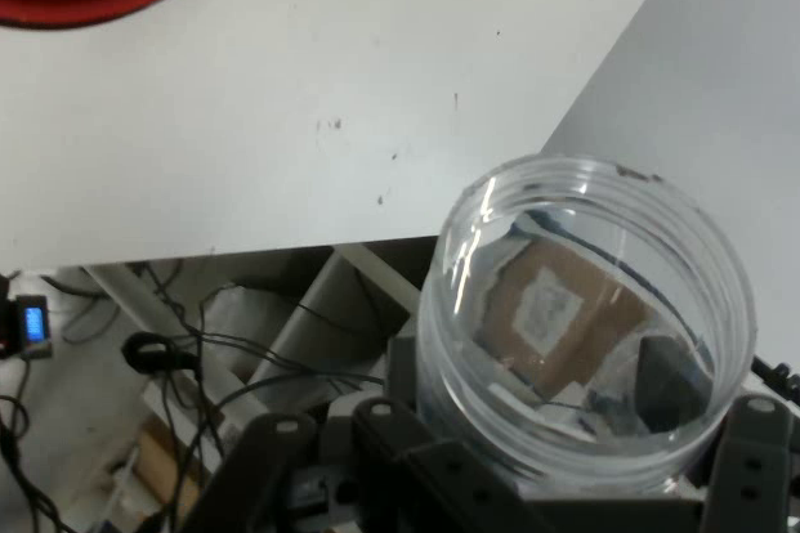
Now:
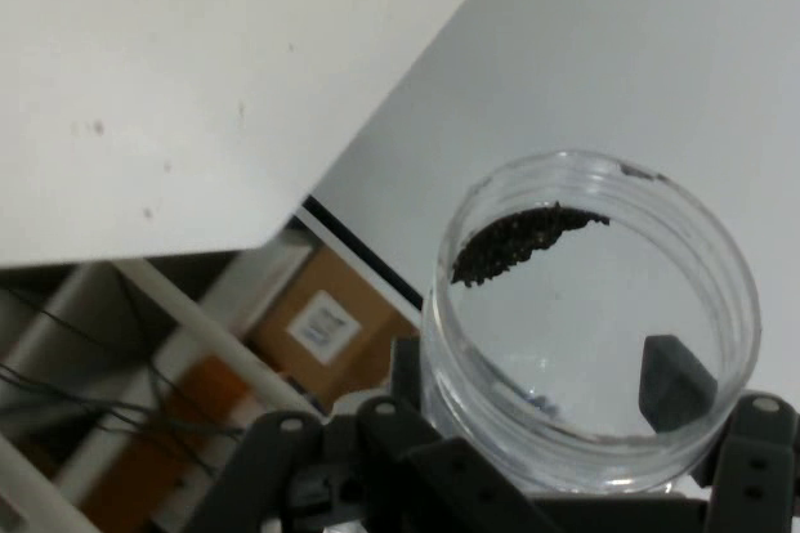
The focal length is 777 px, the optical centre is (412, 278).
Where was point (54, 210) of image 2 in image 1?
[305, 199]
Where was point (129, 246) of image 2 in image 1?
[365, 230]
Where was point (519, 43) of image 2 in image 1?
[739, 1]
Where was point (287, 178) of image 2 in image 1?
[501, 161]
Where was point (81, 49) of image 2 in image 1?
[320, 56]
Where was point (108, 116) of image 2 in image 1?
[344, 113]
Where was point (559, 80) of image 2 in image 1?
[787, 35]
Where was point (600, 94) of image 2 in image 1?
out of view
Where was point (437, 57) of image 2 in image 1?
[650, 28]
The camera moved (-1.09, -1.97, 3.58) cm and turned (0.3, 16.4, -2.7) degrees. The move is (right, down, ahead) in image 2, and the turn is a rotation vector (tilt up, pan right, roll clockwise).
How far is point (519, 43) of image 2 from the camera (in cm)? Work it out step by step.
In image 1: (739, 1)
Lens distortion: small
Corrected for the turn = (739, 1) rotated by (-0.3, -16.4, 2.7) degrees = (511, 36)
Parallax in x = 511 − 519 = -8 px, too small to triangulate
Depth ≈ 103.4 cm
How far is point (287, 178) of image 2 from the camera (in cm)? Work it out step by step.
In image 1: (501, 161)
Lens distortion: small
Corrected for the turn = (501, 161) rotated by (-0.3, -16.4, 2.7) degrees = (282, 163)
Parallax in y = 163 − 178 = -15 px
Pixels from centre = 163 − 278 = -115 px
Depth = (focal length × move down − pixels from centre × move ahead) ÷ parallax = (777 × (-1.97) − (-115) × 3.58) ÷ (-15) = (-1530.69 − (-411.7)) ÷ (-15) = -1118.99 ÷ (-15) = 74.6 cm
